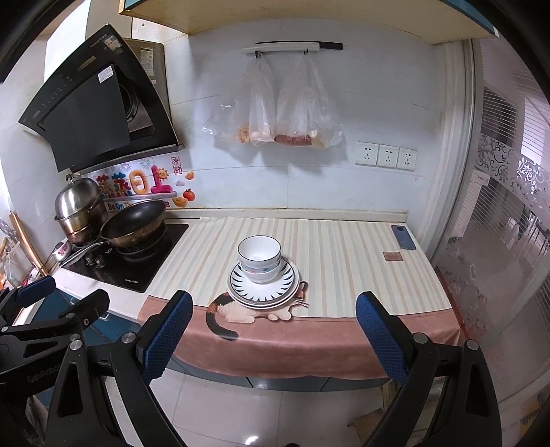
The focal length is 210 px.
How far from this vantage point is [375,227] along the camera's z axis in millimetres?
810

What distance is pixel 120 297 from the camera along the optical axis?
552 millimetres

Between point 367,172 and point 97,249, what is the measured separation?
119.7 cm

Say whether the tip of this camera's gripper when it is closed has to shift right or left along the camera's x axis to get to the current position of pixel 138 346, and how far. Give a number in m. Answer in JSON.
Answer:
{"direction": "left", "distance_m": 0.057}

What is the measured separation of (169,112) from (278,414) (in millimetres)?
1461

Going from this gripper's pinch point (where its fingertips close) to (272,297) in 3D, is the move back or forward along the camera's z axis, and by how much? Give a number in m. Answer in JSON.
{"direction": "forward", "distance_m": 0.407}

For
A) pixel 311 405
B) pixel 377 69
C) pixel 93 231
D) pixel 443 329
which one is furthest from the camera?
pixel 311 405

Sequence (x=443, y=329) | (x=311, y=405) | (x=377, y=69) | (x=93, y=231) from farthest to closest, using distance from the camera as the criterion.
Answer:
(x=311, y=405) > (x=93, y=231) > (x=377, y=69) > (x=443, y=329)

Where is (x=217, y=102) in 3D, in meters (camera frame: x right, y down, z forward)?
(-0.202, -0.461, 0.635)

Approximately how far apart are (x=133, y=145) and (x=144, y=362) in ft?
2.907

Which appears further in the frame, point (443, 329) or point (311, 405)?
point (311, 405)

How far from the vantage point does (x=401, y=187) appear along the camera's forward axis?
745mm

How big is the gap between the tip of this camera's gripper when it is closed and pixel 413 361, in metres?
0.090

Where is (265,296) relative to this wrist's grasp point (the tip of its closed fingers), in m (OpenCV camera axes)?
(-0.023, 0.131, 0.410)

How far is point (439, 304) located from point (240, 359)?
61.2 cm

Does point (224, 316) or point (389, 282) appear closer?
point (224, 316)

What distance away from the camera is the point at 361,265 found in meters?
0.647

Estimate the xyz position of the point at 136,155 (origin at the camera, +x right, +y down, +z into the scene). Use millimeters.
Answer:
(-550, -310, 678)

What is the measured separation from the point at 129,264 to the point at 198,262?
0.973ft

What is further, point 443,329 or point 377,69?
point 377,69

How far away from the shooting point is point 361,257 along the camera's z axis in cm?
67.9

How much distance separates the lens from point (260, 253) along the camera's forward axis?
1.855 feet

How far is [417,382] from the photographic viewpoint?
4.6 cm

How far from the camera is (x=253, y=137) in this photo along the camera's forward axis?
0.616 metres

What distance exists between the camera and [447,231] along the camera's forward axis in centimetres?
63.5

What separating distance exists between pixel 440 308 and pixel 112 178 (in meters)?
1.491

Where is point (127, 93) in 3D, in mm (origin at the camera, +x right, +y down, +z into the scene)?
(-476, -454, 451)
